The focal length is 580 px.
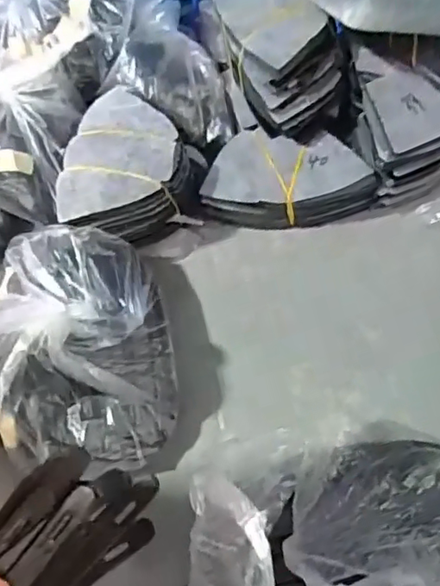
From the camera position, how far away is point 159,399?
1.581 feet

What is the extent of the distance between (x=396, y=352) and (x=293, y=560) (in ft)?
0.953

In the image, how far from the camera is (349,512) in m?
0.411

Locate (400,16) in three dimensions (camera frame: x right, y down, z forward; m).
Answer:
(0.155, -0.237, 0.488)

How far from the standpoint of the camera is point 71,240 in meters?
0.517

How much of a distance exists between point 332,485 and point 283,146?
0.334 meters

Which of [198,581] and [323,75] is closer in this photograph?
[198,581]

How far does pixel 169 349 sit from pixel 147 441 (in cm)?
8.4

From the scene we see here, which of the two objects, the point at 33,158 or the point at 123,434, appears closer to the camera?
the point at 123,434

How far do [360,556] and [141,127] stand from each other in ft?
1.359

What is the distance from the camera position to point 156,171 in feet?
1.747

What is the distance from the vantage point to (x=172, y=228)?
0.568 meters

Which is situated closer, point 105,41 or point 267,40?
point 267,40

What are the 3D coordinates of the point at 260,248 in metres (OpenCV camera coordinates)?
(0.042, -0.045, 0.583)

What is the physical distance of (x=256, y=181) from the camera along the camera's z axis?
0.575 m

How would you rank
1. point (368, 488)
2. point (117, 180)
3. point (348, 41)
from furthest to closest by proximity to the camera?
point (348, 41) → point (117, 180) → point (368, 488)

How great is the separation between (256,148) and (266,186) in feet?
0.161

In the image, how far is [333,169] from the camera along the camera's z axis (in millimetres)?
576

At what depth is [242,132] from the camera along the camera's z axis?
602 mm

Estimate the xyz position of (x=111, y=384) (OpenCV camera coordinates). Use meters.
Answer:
(-0.081, 0.070, 0.442)

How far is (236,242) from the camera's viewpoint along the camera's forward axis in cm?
59.2

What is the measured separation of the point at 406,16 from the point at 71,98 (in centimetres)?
34.1

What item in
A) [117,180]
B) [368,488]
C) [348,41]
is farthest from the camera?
[348,41]
